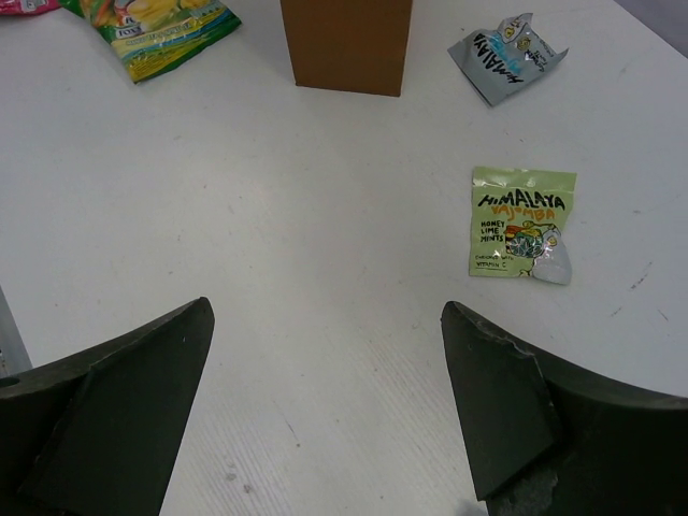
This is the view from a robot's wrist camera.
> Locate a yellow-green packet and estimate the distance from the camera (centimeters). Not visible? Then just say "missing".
(x=162, y=26), 44 centimeters
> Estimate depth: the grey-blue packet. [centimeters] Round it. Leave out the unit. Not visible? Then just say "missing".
43
